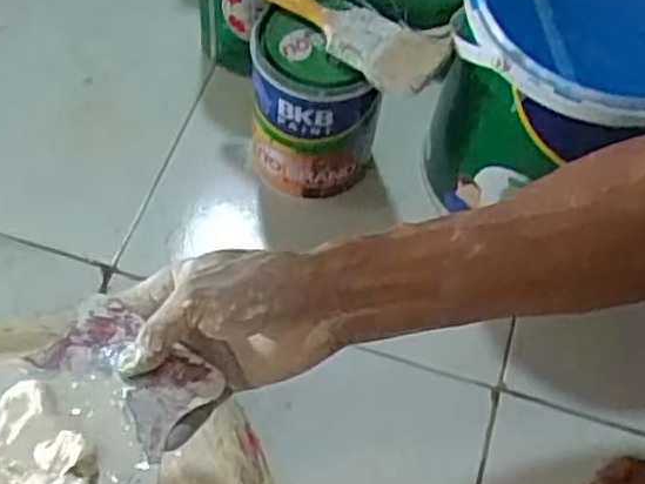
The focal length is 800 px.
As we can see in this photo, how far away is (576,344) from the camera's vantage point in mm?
571

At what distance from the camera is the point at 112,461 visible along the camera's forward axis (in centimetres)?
38.8

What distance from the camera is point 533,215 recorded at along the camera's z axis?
42.0 centimetres

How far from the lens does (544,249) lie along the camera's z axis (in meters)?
0.42

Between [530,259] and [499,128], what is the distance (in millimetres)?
144

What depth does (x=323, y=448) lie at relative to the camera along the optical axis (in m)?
0.54

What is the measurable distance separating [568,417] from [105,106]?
1.547ft

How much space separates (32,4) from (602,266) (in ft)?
1.80

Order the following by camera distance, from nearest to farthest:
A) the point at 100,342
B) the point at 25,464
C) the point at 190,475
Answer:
the point at 25,464 < the point at 100,342 < the point at 190,475

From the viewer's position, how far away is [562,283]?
429 millimetres

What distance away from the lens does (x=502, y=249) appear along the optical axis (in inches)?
16.49

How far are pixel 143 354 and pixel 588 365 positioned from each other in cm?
32.8

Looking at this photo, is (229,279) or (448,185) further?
(448,185)

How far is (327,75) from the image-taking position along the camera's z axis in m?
0.55

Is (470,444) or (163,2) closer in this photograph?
(470,444)

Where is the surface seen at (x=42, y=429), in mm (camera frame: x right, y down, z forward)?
(-138, 93, 389)

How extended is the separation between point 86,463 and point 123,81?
42.9 cm

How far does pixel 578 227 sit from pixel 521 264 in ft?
0.12

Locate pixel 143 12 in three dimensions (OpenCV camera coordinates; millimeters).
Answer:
(-160, -204, 717)

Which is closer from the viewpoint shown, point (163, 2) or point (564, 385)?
point (564, 385)

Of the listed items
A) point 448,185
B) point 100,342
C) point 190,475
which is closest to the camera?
point 100,342

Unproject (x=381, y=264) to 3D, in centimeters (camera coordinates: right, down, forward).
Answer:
(3.0, 1.2, 41.5)

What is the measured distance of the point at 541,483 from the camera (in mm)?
553
